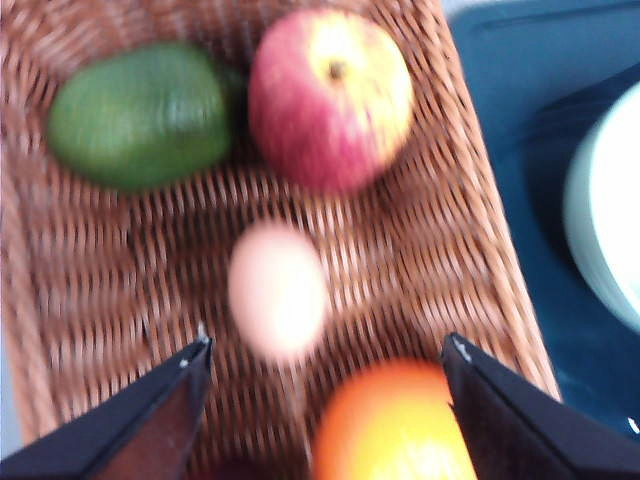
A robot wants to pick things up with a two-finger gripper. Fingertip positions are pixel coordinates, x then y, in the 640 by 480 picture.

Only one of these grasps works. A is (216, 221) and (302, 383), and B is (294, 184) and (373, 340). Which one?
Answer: A

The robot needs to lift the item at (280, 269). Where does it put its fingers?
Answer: [[205, 294], [340, 290]]

